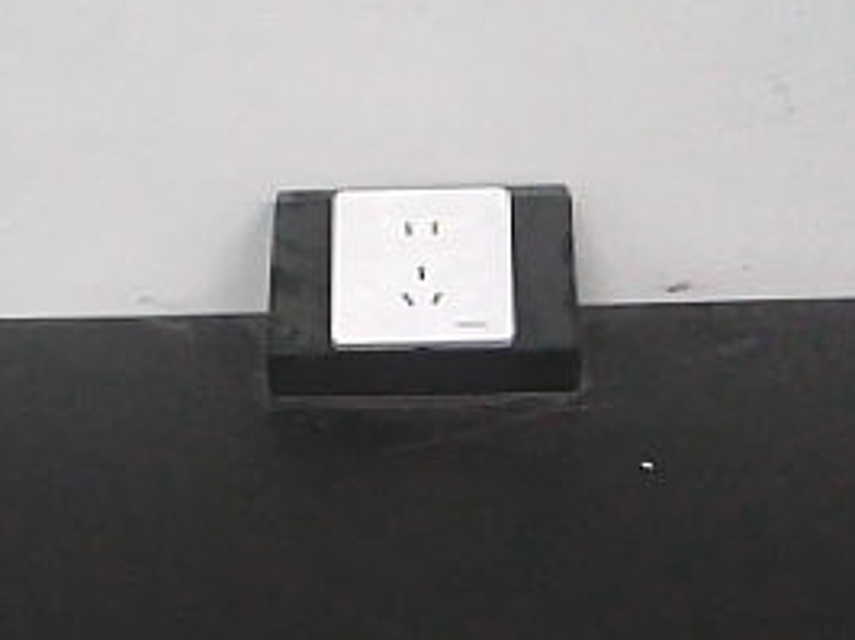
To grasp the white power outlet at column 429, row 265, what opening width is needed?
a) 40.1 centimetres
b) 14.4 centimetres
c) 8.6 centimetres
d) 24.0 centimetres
c)
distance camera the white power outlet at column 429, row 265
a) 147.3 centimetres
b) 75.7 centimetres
b)
